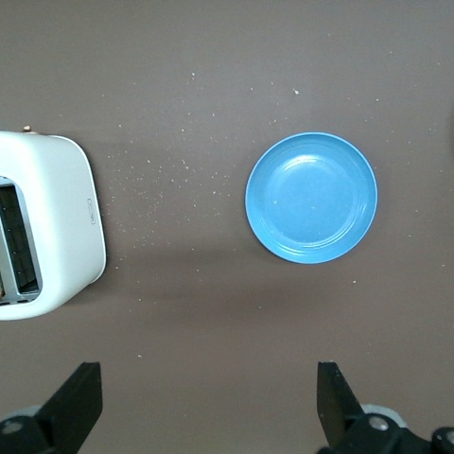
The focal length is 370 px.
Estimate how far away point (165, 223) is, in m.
0.579
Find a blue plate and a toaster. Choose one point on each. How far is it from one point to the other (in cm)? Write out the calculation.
Blue plate: pixel (311, 193), depth ≈ 56.5 cm
Toaster: pixel (32, 182), depth ≈ 40.9 cm
Difference across the image ≈ 34.6 cm
Depth difference = 56.5 − 40.9 = 15.6 cm
Distance = √(difference across the image² + depth difference²) = √(34.6² + 15.6²) = 38.0 cm
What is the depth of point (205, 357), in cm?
62.0
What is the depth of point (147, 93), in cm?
54.4
